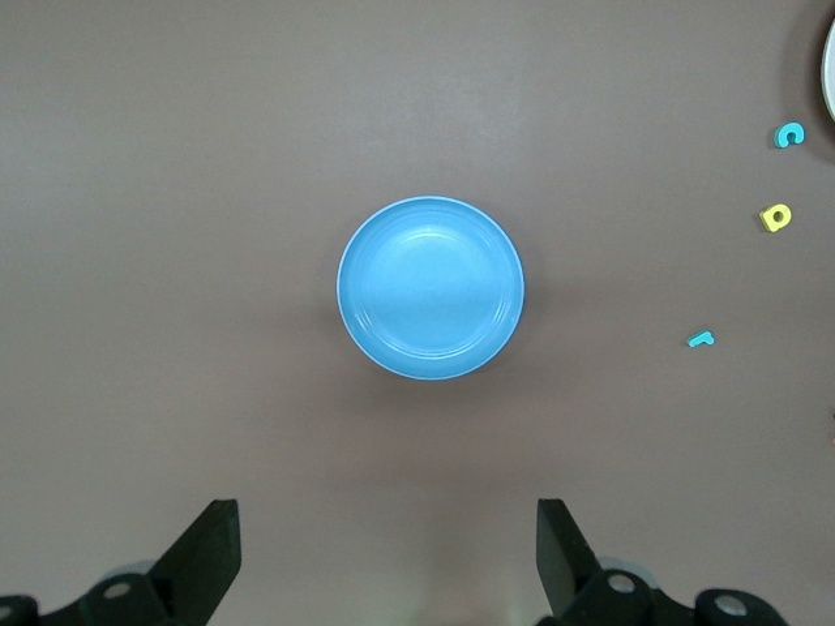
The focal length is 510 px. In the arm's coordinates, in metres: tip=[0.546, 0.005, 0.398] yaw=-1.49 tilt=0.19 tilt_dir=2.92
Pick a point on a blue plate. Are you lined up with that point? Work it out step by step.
Blue plate: pixel (431, 281)
Spot straight below the gripper: (432, 278)
Gap right in the picture ≈ -0.002 m
Gap up in the picture ≈ -0.003 m
Picture right, in the arm's axes = (cos(yaw), sin(yaw)) = (cos(-1.49), sin(-1.49)) = (0.081, -0.997)
Picture up, in the arm's axes = (-sin(yaw), cos(yaw)) = (0.997, 0.081)
Move = gap right × picture right + gap up × picture up = -0.002 × (0.081, -0.997) + (-0.003) × (0.997, 0.081) = (-0.003, 0.002) m
Target = tip + move = (0.546, 0.005) + (-0.003, 0.002) = (0.543, 0.007) m
Distance to move = √((-0.003)² + 0.002²) = 0.004 m
Lined up (within 0.02 m)? 0.004 < 0.02, so yes
